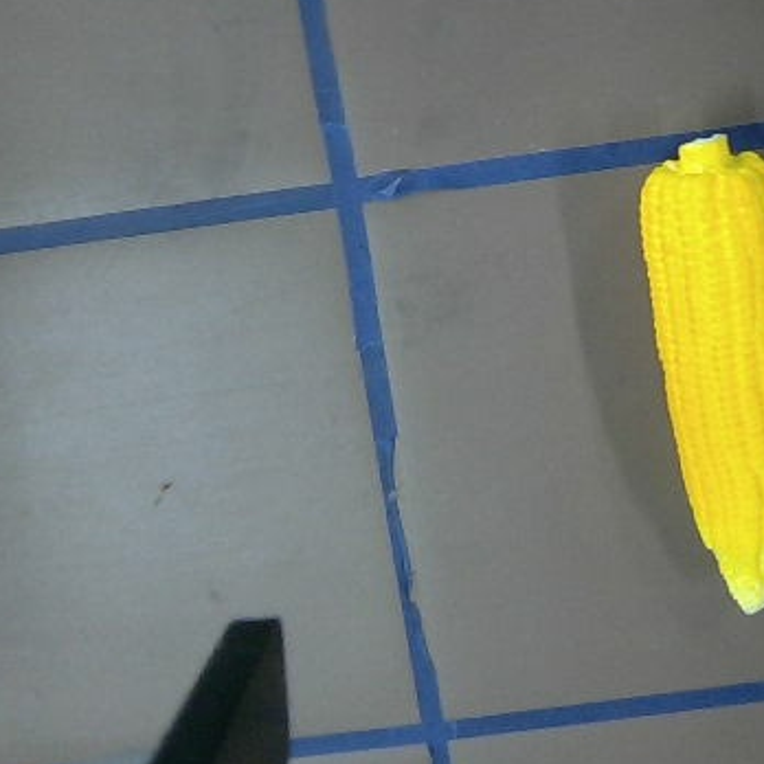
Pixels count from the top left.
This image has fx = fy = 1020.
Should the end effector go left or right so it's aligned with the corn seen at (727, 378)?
right
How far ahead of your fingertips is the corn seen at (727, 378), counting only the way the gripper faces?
~20.1 cm
